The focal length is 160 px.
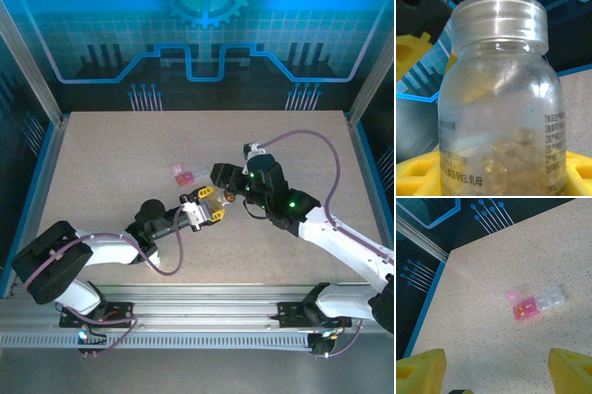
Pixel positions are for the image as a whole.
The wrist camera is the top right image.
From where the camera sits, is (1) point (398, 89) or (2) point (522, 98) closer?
(2) point (522, 98)

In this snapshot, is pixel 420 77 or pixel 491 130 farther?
pixel 420 77

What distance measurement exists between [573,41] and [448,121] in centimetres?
61.5

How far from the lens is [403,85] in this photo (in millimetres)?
577

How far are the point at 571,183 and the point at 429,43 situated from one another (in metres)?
0.07

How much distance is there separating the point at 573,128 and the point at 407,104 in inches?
21.15

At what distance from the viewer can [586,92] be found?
1.392ft

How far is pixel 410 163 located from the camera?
0.07m

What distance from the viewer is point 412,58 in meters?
0.07

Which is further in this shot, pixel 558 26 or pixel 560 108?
pixel 558 26

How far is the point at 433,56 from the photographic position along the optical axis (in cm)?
68.8

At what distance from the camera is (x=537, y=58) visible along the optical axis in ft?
0.20

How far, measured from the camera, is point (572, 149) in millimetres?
303

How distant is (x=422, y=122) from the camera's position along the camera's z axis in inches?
23.64

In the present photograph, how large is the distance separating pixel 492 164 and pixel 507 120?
0.01 meters

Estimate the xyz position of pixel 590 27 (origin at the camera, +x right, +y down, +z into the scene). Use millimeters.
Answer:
(320, -233, 504)

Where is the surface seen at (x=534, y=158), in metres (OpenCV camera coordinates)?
(0.013, 0.019, 0.049)
